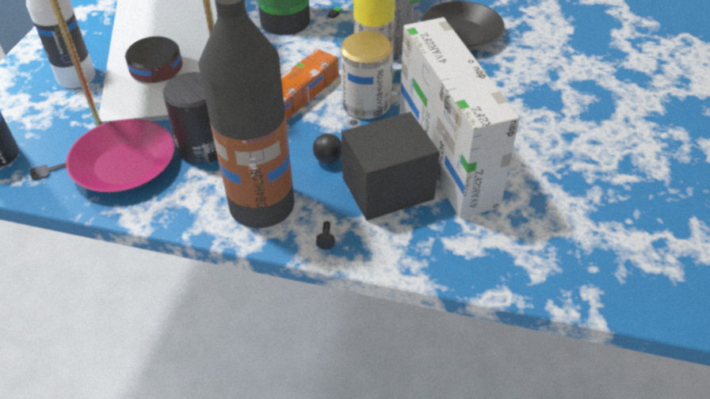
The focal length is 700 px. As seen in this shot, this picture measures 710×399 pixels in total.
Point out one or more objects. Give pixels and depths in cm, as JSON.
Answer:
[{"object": "bottle", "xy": [247, 117], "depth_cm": 76.8}, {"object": "ball", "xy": [327, 148], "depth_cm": 95.4}, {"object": "box", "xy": [458, 115], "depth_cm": 83.4}, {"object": "plate", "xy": [469, 21], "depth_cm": 121.5}]

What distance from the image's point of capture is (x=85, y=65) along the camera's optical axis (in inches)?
43.12

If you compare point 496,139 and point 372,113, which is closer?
point 496,139

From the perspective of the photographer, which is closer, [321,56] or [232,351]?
[321,56]

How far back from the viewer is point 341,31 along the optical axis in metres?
1.206

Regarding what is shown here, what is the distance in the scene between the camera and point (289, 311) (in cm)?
173.4

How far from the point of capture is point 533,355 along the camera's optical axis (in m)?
1.645

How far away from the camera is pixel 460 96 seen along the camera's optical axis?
0.838 meters

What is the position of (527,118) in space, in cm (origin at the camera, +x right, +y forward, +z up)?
(25.8, 104.8, 12.2)

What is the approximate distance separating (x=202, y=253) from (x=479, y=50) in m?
0.580

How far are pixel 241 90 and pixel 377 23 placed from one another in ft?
1.111

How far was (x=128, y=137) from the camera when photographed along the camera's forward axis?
3.325 feet

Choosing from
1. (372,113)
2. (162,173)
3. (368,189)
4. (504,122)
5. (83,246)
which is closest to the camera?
(504,122)

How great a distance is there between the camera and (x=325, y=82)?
3.585ft

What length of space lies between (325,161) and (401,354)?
81.6 cm

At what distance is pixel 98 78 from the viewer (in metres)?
1.121

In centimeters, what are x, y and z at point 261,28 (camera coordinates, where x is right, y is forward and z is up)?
(-16.2, 121.4, 29.8)

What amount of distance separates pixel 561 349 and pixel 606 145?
791mm
